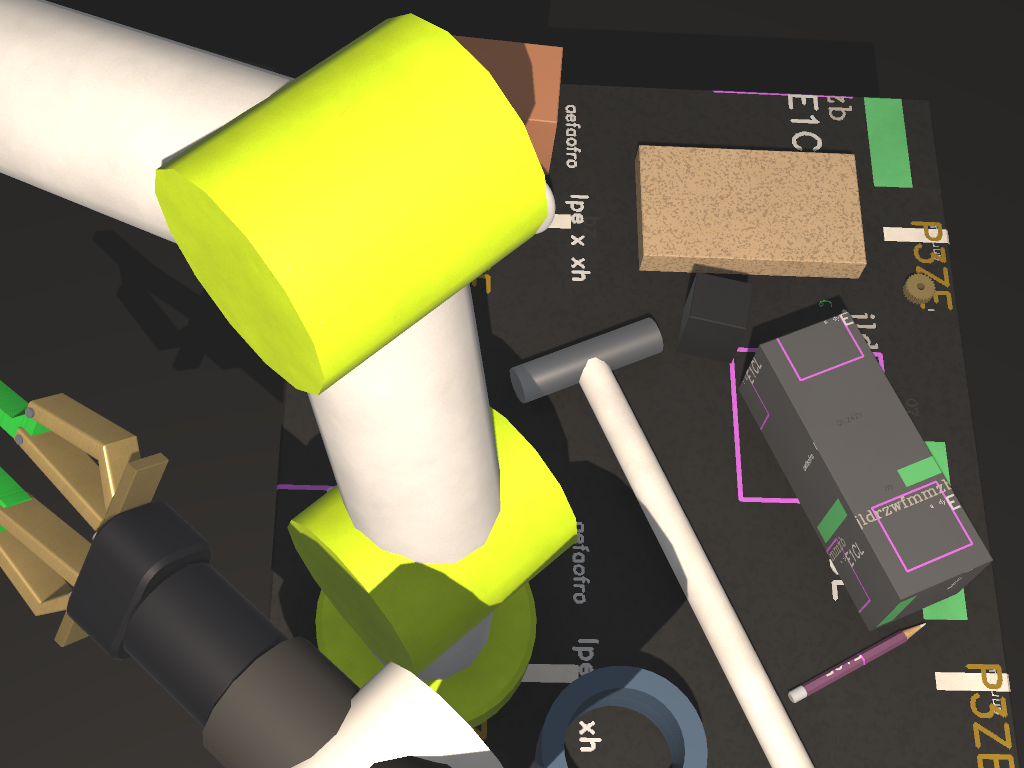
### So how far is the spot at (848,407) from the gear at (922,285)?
Around 17.5 cm.

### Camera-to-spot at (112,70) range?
Around 66.8 cm.

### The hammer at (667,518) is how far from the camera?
Around 106.7 cm.

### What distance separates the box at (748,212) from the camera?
Around 117.8 cm.

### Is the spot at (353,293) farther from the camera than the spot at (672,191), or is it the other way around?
The spot at (672,191).

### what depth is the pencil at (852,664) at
Around 105.0 cm.

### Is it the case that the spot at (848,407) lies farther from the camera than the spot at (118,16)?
No.

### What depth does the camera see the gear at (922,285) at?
Around 118.3 cm.

